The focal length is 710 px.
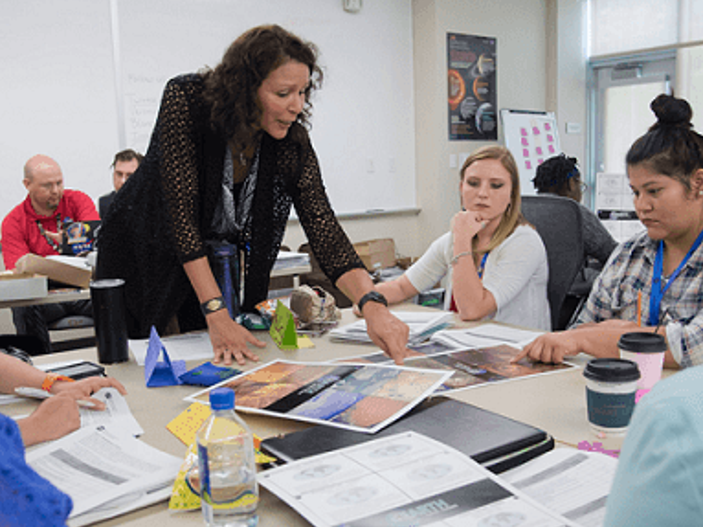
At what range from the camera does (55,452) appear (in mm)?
1086

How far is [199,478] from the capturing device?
36.3 inches

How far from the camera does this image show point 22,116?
417 cm

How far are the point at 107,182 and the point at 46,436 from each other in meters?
3.58

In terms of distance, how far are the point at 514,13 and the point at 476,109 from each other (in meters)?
0.97

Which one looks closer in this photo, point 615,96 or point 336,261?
point 336,261

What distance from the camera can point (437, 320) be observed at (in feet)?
6.28

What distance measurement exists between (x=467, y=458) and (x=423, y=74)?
17.0 ft

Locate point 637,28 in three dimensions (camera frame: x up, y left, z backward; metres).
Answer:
(2.09, -2.56, -6.44)

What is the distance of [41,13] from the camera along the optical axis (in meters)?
4.22

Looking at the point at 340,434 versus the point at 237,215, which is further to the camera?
the point at 237,215

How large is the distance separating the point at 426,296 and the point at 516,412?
61.3 inches

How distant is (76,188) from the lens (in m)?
4.40

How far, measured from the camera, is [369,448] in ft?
3.20

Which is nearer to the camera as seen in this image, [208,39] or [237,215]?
[237,215]

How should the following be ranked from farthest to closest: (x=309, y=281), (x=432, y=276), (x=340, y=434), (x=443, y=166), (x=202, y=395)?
(x=443, y=166), (x=309, y=281), (x=432, y=276), (x=202, y=395), (x=340, y=434)

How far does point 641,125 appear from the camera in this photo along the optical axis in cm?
653

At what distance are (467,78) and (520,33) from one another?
2.70ft

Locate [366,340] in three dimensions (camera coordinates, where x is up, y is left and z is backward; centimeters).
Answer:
(-20, -4, -182)

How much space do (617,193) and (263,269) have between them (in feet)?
15.7

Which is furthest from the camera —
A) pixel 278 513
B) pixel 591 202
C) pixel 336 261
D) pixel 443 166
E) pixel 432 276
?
pixel 591 202

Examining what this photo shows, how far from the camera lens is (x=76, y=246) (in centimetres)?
340

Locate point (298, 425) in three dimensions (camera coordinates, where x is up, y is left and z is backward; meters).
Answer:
(-0.27, 0.09, -1.19)
